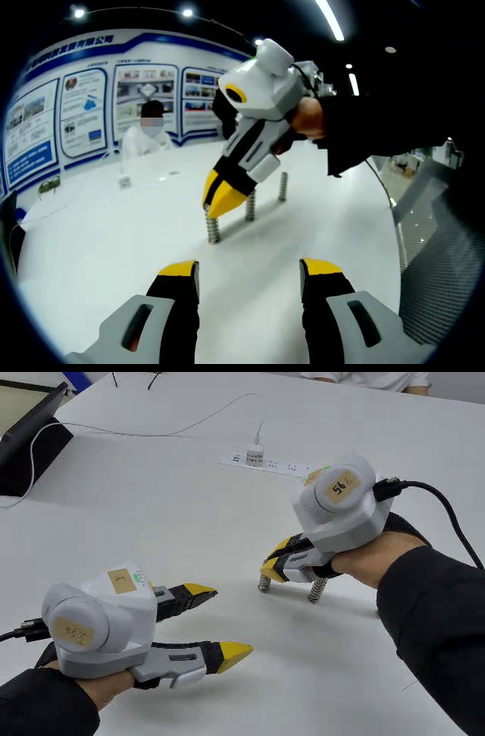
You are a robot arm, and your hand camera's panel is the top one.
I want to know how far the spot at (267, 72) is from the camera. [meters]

Approximately 0.122 m.

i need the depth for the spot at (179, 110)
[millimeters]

It's roughly 2013 mm from the lens.

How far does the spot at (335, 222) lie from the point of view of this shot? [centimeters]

That's 24.2 cm.

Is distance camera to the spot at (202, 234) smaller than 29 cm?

yes

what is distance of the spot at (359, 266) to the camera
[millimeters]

Close to 149 mm.

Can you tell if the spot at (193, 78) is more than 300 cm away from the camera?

no

